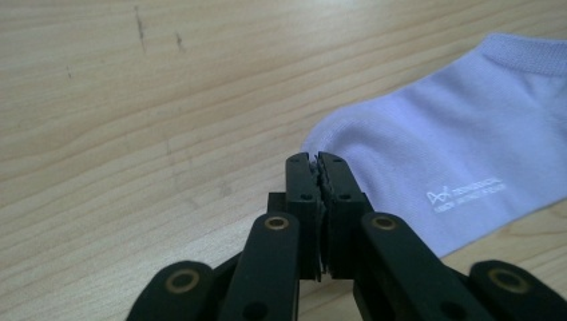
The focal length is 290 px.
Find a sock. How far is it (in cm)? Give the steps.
Pixel: (435, 134)
Endpoints: (426, 78), (498, 226)
Size in pixels = sqrt((498 - 426)^2 + (226 - 78)^2) = 165 px
Physical size ≈ 8.0 cm
Depth = focal length * physical size / size in pixels = 290 * 8.0 / 165 = 14.1 cm
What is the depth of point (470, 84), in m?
0.148
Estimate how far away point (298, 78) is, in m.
0.168
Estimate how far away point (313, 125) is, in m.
0.155
